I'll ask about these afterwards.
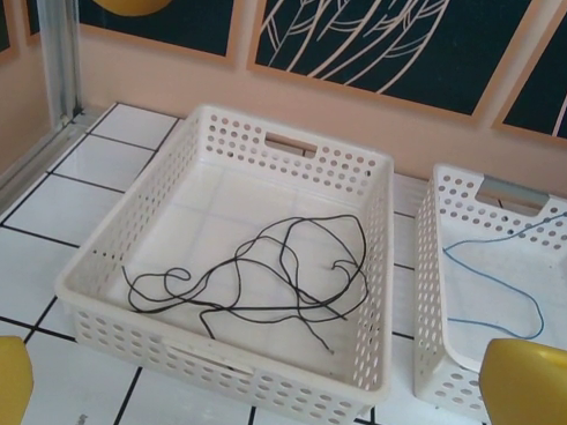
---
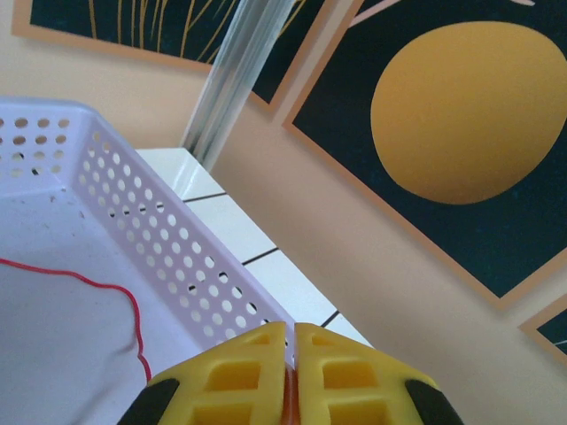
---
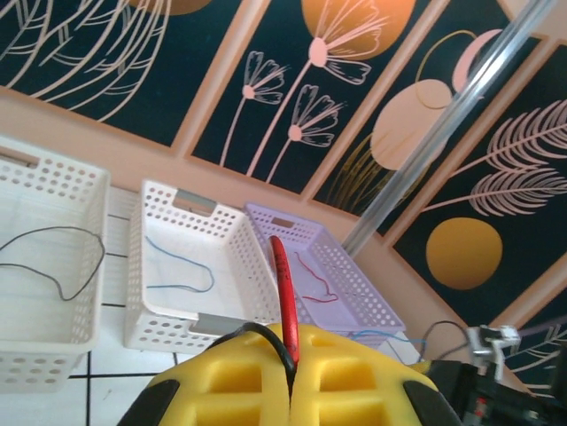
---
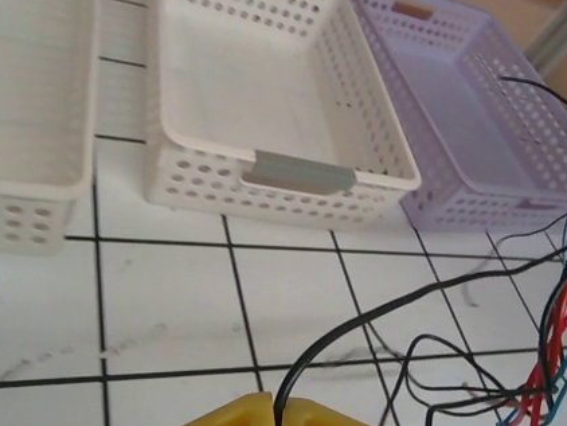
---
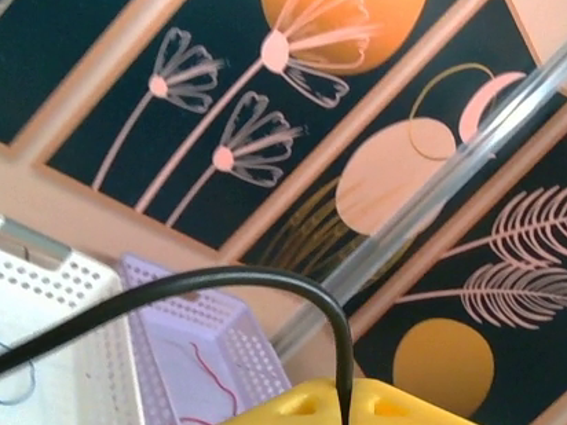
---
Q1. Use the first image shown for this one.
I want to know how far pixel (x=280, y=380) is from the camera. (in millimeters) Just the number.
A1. 336

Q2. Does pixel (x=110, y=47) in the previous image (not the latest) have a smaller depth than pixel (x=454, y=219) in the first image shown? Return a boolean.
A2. True

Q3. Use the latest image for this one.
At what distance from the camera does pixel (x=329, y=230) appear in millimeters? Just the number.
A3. 983

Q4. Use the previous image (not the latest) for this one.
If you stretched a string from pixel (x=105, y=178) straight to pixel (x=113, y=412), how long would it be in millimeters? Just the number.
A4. 177

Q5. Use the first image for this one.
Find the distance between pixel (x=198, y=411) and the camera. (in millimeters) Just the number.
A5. 363

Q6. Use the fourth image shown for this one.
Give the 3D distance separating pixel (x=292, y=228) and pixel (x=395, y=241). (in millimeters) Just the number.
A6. 108

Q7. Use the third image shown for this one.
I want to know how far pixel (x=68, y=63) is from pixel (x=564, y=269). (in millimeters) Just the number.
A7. 964

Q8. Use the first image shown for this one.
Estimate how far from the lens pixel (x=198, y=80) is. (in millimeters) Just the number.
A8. 651

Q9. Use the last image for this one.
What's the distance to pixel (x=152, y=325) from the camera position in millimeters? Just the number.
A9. 808

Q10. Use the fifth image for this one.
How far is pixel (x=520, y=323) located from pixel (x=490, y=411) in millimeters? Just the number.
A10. 144

